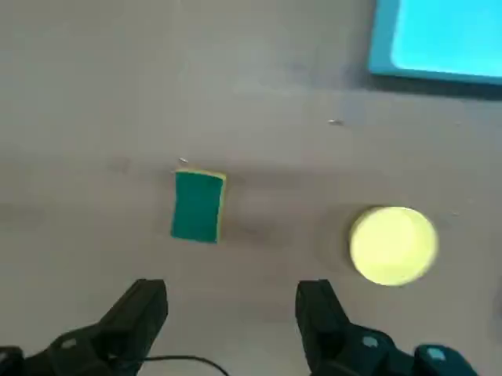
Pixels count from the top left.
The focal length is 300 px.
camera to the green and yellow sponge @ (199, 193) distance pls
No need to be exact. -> 427 mm
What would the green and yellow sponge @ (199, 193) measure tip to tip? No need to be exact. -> 103 mm
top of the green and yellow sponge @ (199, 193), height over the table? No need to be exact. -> 29 mm
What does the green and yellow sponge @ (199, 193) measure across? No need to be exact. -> 66 mm
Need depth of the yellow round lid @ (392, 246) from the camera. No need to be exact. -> 454 mm
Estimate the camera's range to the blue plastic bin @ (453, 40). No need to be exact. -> 401 mm
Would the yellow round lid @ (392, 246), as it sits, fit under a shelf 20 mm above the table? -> no
